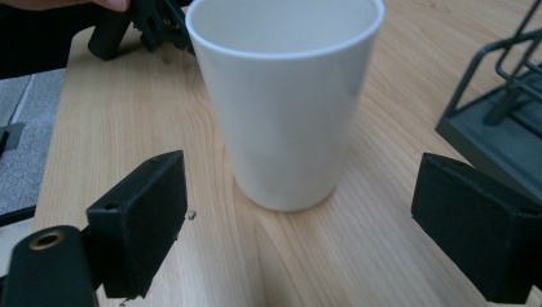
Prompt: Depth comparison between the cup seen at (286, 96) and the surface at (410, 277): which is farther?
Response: Of the two, the cup seen at (286, 96) and the surface at (410, 277), the farther is the surface at (410, 277).

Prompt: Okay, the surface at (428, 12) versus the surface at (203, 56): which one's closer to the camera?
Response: Looking at the surface at (428, 12) and the surface at (203, 56), what sits nearer the lens is the surface at (203, 56).

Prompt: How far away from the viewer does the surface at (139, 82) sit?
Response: From the look of it, the surface at (139, 82) is 10.1 inches from the camera.

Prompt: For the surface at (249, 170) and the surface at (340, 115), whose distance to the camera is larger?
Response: Comparing how far the surface at (249, 170) and the surface at (340, 115) are from the camera, the farther is the surface at (249, 170).

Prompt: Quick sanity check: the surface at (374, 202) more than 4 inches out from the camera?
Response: Yes

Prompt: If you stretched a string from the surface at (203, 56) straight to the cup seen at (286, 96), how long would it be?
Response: A string stretched from the surface at (203, 56) to the cup seen at (286, 96) would measure 1.2 inches.

